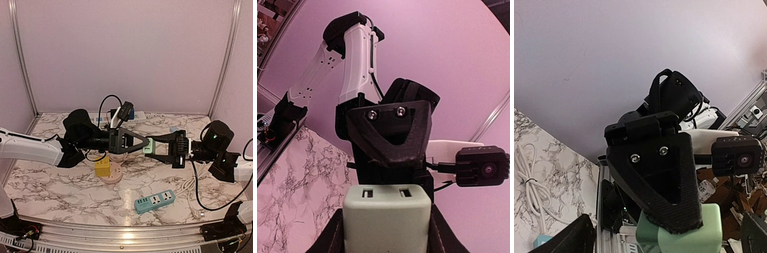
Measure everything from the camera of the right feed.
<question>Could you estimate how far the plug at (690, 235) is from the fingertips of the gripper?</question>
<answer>About 2.0cm</answer>
